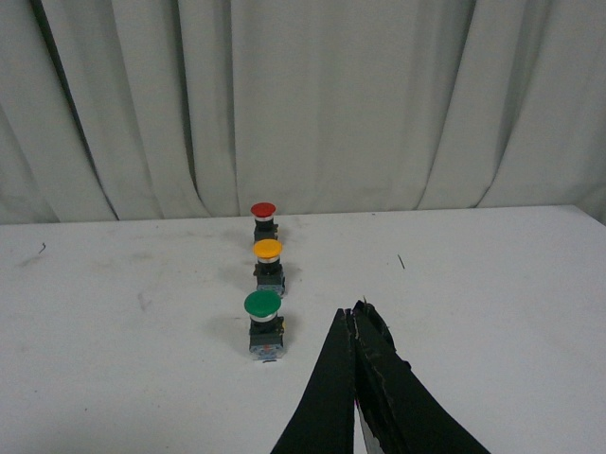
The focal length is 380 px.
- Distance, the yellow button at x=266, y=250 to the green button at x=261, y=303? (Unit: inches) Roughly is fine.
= 4
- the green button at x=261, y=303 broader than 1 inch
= Yes.
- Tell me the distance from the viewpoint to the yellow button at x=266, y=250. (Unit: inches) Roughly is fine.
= 19
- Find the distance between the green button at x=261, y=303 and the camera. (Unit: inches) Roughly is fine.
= 15
